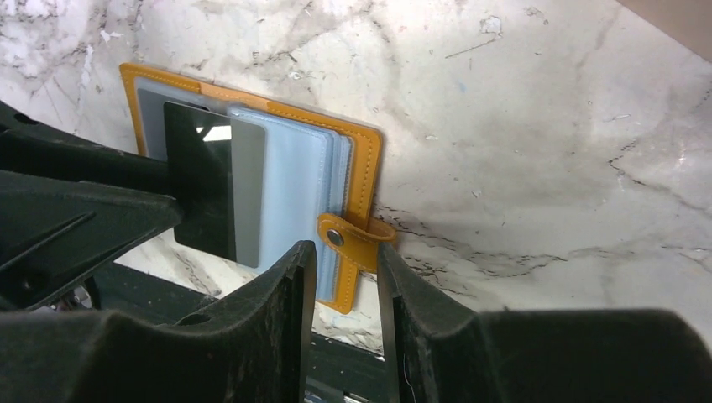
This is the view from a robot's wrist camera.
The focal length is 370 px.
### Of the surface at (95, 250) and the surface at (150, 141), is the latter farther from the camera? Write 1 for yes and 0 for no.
1

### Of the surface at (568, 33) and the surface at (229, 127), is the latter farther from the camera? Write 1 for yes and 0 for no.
1

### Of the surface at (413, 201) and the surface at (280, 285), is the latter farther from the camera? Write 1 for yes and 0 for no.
0

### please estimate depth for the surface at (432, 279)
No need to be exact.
About 17 cm.

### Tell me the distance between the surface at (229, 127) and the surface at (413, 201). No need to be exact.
About 9 cm.

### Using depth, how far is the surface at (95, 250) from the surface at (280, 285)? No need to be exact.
About 12 cm.

